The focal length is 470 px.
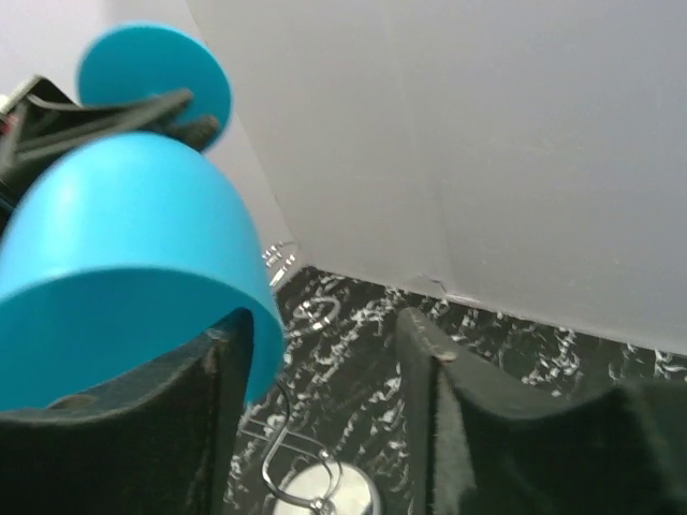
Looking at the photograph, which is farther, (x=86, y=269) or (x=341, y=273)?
(x=341, y=273)

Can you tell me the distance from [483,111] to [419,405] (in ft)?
1.910

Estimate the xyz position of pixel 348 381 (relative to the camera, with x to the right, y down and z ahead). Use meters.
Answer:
(0.008, 0.201, 0.753)

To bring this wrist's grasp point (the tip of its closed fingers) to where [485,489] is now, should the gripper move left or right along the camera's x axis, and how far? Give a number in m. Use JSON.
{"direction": "right", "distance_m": 0.025}

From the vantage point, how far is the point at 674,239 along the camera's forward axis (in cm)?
55.0

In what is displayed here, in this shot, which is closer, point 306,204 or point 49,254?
point 49,254

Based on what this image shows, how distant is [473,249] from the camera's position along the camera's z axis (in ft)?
2.472

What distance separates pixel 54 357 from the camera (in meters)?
0.130

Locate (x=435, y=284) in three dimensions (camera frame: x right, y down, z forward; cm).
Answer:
(16.8, 5.0, 85.2)

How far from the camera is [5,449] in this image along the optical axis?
0.043m

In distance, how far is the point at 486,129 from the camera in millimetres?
622

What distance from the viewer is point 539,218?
64.7 centimetres

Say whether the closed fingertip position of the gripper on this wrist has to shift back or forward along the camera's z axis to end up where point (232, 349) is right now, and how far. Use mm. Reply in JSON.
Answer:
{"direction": "back", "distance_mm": 35}

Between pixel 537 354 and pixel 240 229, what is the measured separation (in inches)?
25.28

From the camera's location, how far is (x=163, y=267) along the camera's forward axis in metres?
0.104

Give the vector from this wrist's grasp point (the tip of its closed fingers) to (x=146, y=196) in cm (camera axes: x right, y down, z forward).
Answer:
(-4.6, -3.5, -2.5)

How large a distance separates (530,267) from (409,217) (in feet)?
0.705

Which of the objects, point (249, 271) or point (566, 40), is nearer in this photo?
point (249, 271)

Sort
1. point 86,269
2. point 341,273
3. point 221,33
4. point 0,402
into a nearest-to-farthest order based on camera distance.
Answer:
point 86,269 < point 0,402 < point 221,33 < point 341,273

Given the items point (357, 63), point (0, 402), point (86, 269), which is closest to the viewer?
point (86, 269)

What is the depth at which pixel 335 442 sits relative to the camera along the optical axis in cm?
66.6

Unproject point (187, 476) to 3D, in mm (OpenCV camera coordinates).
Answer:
(-27, 39, 81)

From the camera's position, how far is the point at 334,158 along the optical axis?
2.736 feet

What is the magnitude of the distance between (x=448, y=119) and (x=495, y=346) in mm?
348

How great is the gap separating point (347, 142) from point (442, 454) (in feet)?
2.462

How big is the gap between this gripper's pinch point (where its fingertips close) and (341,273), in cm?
86.8

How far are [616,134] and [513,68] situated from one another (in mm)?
141
